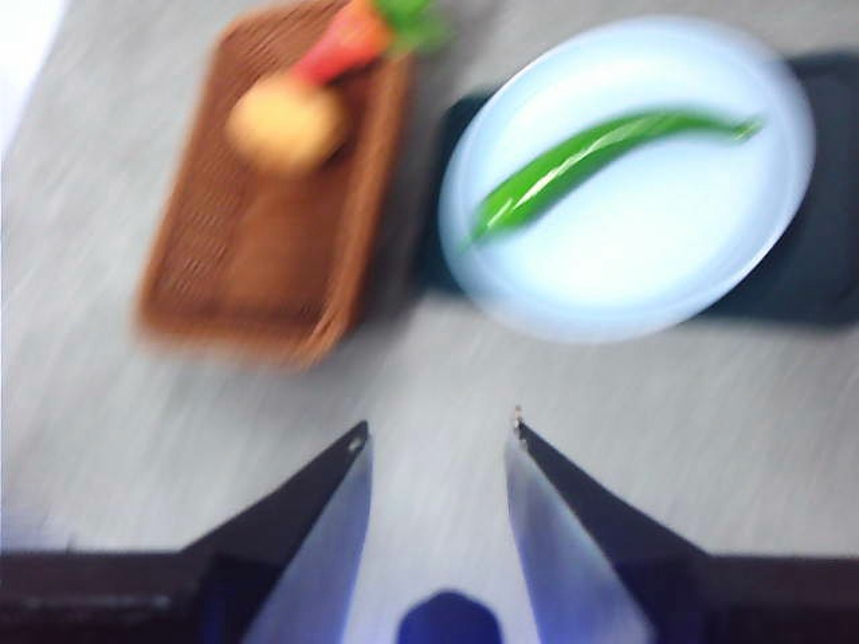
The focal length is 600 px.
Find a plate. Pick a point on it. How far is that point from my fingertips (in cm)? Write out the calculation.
Where the fingertips would meet: pixel (445, 465), depth ≈ 12.3 cm
Plate: pixel (631, 269), depth ≈ 34.3 cm
Forward = object depth − fingertip depth = 34.3 − 12.3 = 22.0 cm
Right of the fingertips ≈ 10.7 cm
Down from the fingertips ≈ -5.9 cm
Distance = √(forward² + right² + down²) = √(22.0² + 10.7² + (-5.9)²) = 25.2 cm
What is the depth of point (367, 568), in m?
0.37
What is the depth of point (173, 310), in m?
0.45
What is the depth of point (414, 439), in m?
0.38
